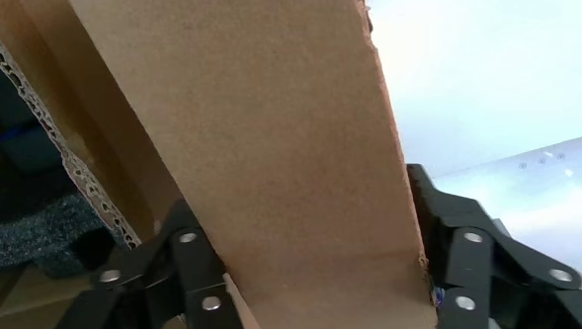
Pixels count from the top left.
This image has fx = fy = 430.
**Question:** Camera distance of the black foam block at 17,224, in centimetres?
**Answer:** 34.3

**Question:** Quick check: how far is the spot at pixel 505,124 from the black foam block at 17,224, in centimetres?
**Answer:** 42.7

**Question:** What's the depth to the spot at pixel 505,124, in centimetres?
**Answer:** 39.1

**Question:** How far away from the viewer does the spot at pixel 433,136 sit, in centimetres?
**Answer:** 39.6

**Question:** From the spot at pixel 434,51, how far is the spot at pixel 6,205, in centimetres?
**Answer:** 38.3

**Question:** What depth does the camera see the spot at pixel 434,51 at, in centimetres?
**Answer:** 34.8

**Question:** Give the depth of the spot at pixel 6,205 relative to the camera. (in centimetres)
**Answer:** 36.6

**Question:** I want to know how far the spot at pixel 402,62 is from the camera. (in centimetres)
**Answer:** 35.2

